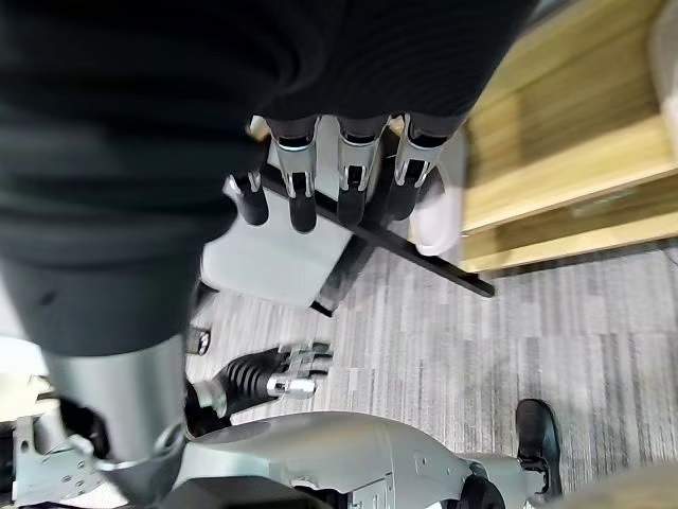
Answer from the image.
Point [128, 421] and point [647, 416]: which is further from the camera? point [647, 416]
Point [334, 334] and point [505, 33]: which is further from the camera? point [334, 334]
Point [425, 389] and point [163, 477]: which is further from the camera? point [425, 389]
